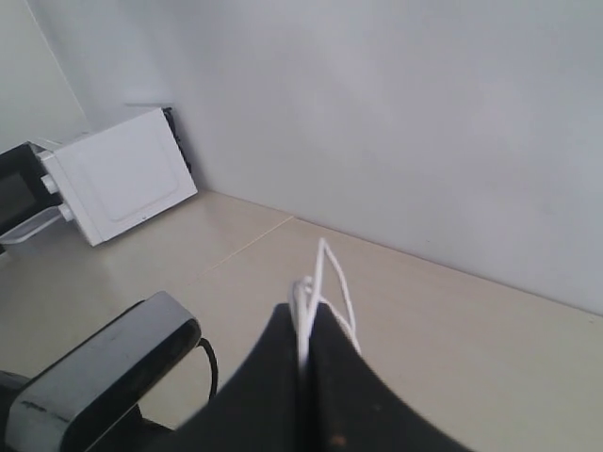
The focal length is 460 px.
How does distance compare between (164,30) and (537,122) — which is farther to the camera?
(164,30)

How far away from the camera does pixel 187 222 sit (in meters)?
1.18

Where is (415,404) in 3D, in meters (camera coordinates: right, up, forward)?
(0.128, -0.216, 0.516)

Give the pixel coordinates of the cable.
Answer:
(325, 273)

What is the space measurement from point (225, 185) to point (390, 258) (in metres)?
0.61

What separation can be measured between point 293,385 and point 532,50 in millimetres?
474

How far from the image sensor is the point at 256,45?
2.669ft

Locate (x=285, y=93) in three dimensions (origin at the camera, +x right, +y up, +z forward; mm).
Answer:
(-25, 203, 819)

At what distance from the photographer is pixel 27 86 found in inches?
73.89

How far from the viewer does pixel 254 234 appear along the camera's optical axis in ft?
3.33

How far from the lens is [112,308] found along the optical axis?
914mm

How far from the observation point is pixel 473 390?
1.676 feet

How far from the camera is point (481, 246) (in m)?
0.64

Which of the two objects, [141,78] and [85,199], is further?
[141,78]

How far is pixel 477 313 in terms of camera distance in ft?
2.00

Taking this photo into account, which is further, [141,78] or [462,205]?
[141,78]

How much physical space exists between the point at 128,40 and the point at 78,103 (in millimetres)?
899

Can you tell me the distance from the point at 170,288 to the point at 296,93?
44.7 cm
